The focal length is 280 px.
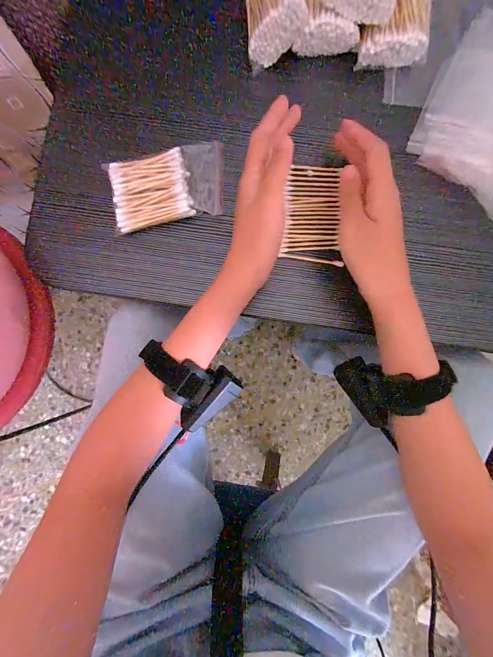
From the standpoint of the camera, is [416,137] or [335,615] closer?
[416,137]

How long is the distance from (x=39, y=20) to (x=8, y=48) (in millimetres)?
46

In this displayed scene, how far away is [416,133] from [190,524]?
0.476 meters

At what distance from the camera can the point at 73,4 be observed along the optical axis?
27.3 cm

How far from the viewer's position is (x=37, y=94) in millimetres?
327

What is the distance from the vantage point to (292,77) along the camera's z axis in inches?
11.65

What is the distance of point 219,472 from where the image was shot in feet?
2.433

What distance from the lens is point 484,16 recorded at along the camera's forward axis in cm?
26.8

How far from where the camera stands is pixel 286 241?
0.910 feet

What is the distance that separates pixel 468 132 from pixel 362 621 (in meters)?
0.509

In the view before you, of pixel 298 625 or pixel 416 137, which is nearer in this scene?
pixel 416 137

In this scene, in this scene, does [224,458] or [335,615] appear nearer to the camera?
[335,615]

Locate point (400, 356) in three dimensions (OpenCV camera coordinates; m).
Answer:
(0.130, 0.024, 0.235)

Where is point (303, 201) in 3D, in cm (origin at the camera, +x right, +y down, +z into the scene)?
(5.6, -12.5, 27.3)

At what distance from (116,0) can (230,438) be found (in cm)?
78.6

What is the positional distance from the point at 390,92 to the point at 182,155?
222mm

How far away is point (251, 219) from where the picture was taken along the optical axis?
213mm

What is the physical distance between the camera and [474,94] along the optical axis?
265 millimetres

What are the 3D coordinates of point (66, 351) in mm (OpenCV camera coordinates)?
(-493, 63, 763)

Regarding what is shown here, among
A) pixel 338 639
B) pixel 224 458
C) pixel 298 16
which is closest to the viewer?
pixel 298 16

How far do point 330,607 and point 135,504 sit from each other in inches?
9.53

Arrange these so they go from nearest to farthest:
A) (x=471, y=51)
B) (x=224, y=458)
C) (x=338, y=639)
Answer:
(x=471, y=51) → (x=338, y=639) → (x=224, y=458)

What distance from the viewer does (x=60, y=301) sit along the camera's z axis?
0.732 meters
